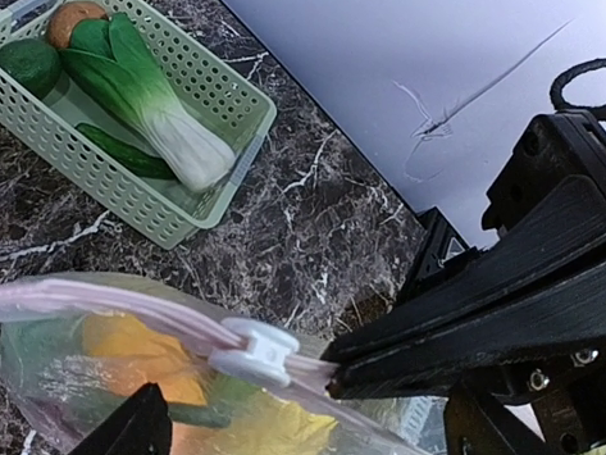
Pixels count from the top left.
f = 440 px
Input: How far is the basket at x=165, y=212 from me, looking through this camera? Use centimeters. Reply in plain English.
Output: The depth of the basket at x=165, y=212 is 37.3 cm.
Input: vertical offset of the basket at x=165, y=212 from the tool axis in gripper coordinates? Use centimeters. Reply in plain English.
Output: For the arm to point straight at the basket at x=165, y=212, its up/down shift in the end effector's frame is 9.6 cm down.
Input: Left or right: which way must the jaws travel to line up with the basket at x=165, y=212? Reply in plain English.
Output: Relative to my fingers, the basket at x=165, y=212 is on my left.
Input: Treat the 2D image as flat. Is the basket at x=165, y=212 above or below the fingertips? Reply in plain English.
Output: In the 2D image, the basket at x=165, y=212 is above the fingertips.
